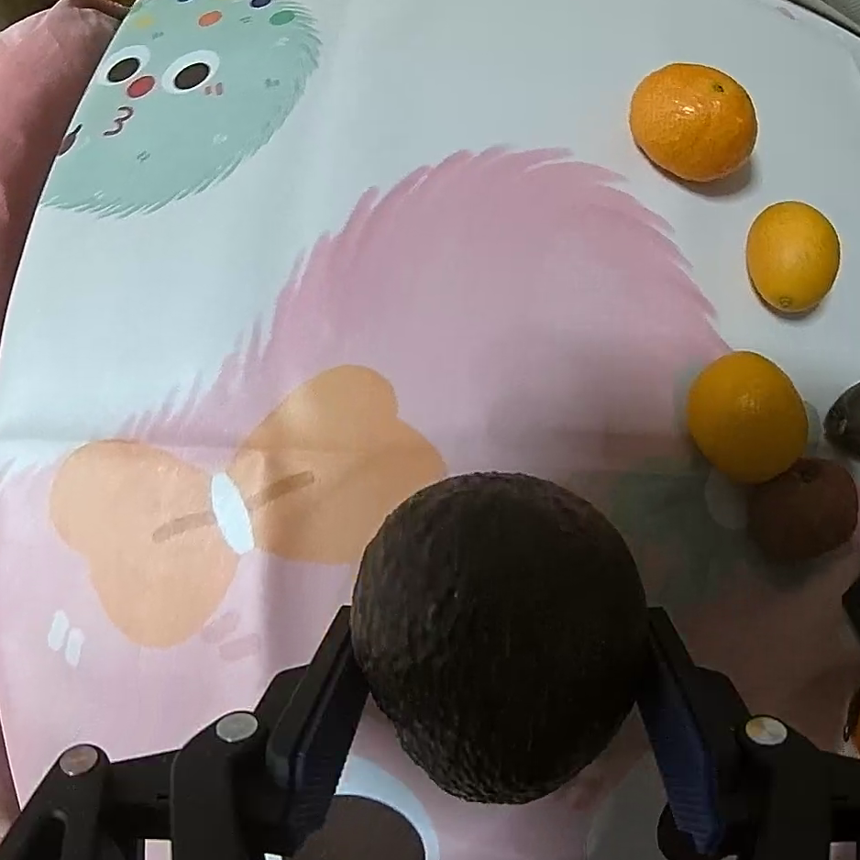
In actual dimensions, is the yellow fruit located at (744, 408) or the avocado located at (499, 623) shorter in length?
yellow fruit

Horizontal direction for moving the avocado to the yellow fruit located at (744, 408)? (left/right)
right

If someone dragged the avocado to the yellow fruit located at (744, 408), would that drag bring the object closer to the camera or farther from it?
farther

